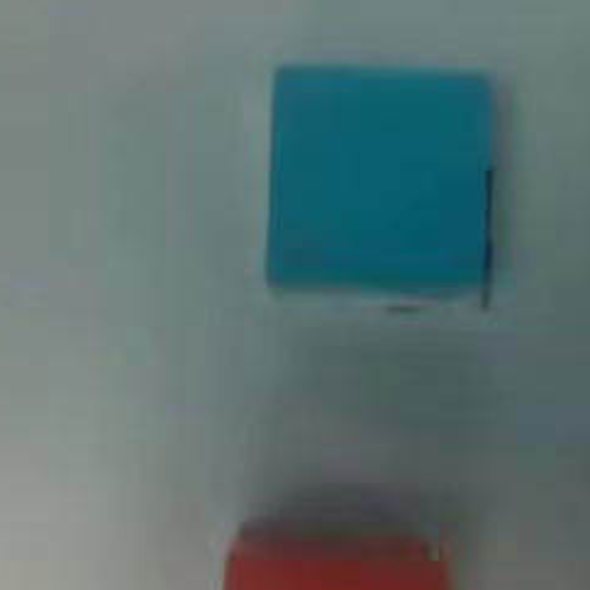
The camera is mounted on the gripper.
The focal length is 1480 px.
The distance from the camera to the blue block located at (379,184) is 11 inches.
